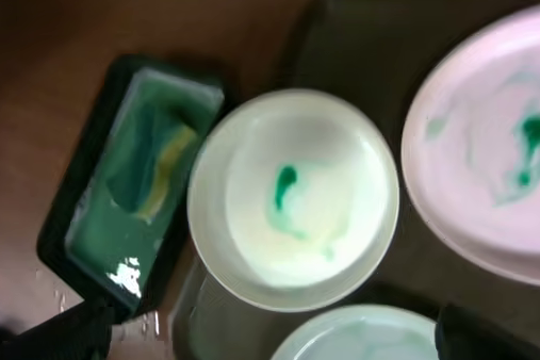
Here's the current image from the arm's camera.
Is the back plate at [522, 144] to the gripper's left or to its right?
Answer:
Right.
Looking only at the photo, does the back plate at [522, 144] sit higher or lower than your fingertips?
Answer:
Higher.
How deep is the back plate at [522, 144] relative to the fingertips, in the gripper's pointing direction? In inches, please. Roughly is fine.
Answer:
7in.
